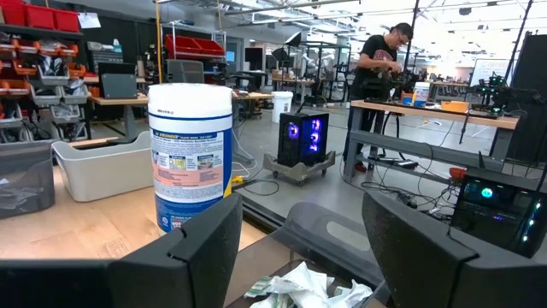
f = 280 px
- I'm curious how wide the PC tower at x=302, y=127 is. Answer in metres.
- Maybe 0.450 m.
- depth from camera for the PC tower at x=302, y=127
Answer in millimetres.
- Its depth is about 2292 mm.
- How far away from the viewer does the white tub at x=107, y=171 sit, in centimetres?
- Its depth is about 49.3 cm.
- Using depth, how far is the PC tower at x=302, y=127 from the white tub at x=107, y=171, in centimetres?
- approx 189.4 cm
